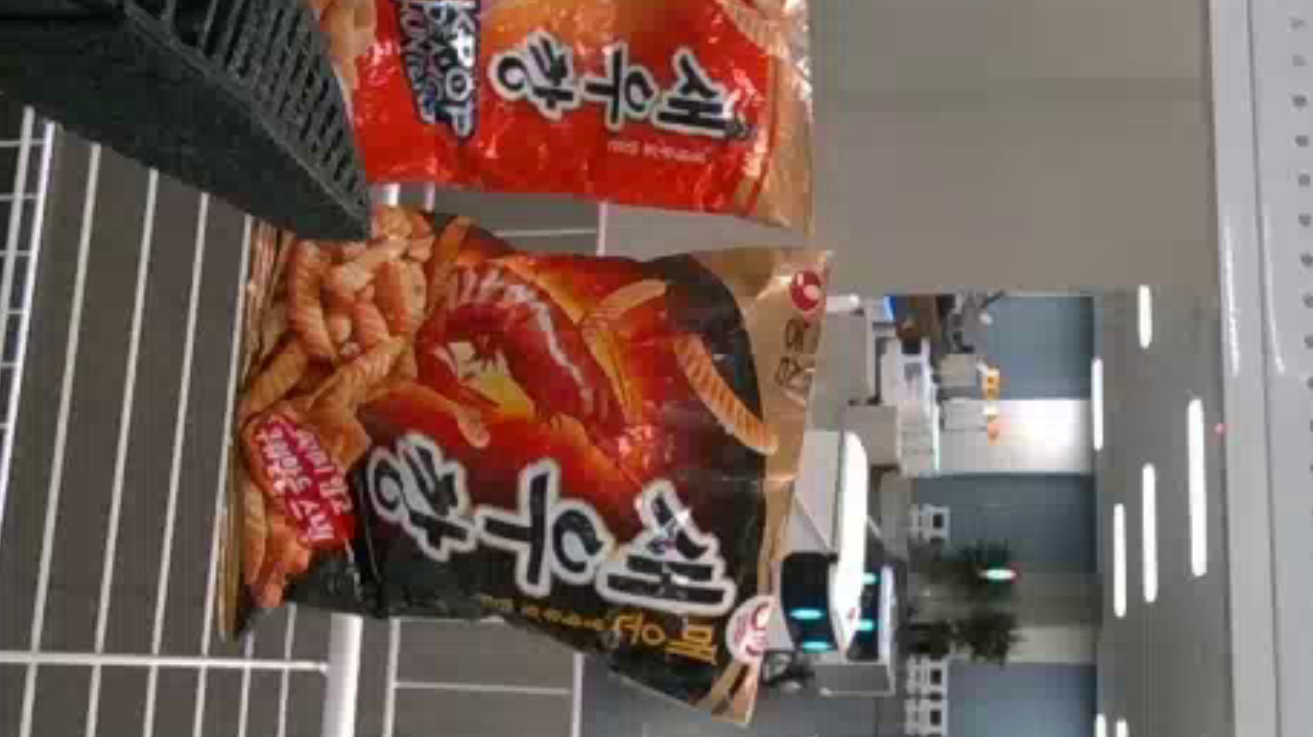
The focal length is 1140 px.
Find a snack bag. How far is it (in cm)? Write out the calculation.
Location: (551, 444)
Endpoints: (236, 427), (789, 489)
Size in the image = √((789 - 236)² + (489 - 427)²) = 556 px
Actual size ≈ 18.9 cm
Depth = focal length × actual size / size in the image = 1140 × 18.9 / 556 = 38.8 cm
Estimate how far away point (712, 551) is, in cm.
38.1
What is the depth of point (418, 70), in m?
0.414
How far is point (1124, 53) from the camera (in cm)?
153.0
